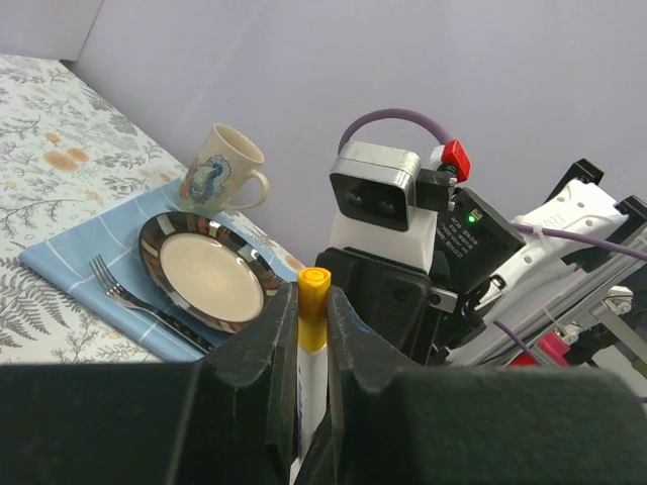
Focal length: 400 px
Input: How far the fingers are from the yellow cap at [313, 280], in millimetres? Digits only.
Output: 12
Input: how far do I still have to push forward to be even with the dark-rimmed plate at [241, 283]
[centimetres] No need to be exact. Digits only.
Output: 24
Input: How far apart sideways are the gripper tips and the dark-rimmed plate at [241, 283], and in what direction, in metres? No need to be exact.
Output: 0.11 left
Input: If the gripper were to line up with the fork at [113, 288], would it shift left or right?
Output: left
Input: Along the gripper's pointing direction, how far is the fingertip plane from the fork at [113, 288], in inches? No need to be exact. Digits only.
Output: 6
